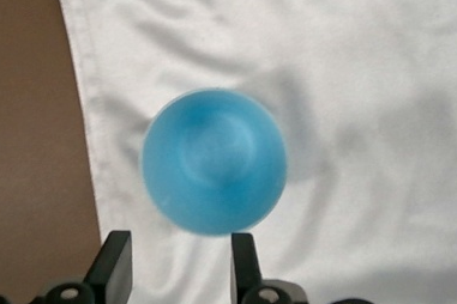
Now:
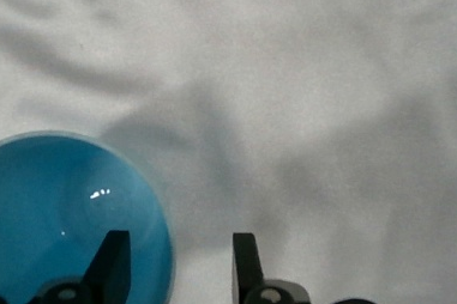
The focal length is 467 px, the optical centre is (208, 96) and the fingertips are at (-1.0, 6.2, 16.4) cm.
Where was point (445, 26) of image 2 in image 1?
out of view
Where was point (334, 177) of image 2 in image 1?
[375, 138]
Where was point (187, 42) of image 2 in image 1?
[278, 39]
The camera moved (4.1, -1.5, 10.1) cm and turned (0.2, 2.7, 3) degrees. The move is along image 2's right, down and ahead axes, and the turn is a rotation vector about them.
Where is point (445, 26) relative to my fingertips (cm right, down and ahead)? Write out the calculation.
Match in image 1: out of view, so can't triangulate
Depth by eye ≈ 22.4 cm
Right of the camera = (x - centre x) × depth / focal length = (445 - 208) × 22.4 / 467 = 11.4 cm
Down from the camera = (y - centre y) × depth / focal length = (26 - 96) × 22.4 / 467 = -3.4 cm
From the fingertips = (right, down, depth) - fingertips = (11.4, -3.4, 22.4) - (-1.0, 6.2, 16.4) = (12.4, -9.6, 6.0) cm
Would closing now pinch that exact spot? no
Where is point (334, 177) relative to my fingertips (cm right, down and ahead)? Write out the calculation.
Match in image 1: (375, 138)
Lens distortion: small
Corrected for the turn = (375, 138) rotated by (-0.2, -2.7, -3) degrees = (353, 131)
Parallax in y = 131 - 177 = -46 px
Pixels from centre = 131 - 96 = 35 px
Depth = (focal length × move down - pixels from centre × move ahead) / parallax = (467 × (-1.5) - 35 × 10.1) / (-46) = (-700.5 - 353.5) / (-46) = -1054 / (-46) = 22.9 cm
Right of the camera = (x - centre x) × depth / focal length = (334 - 208) × 22.9 / 467 = 6.2 cm
Down from the camera = (y - centre y) × depth / focal length = (177 - 96) × 22.9 / 467 = 4.0 cm
From the fingertips = (right, down, depth) - fingertips = (6.2, 4.0, 22.9) - (-1.0, 6.2, 16.4) = (7.2, -2.2, 6.5) cm
Would closing now pinch that exact spot? no
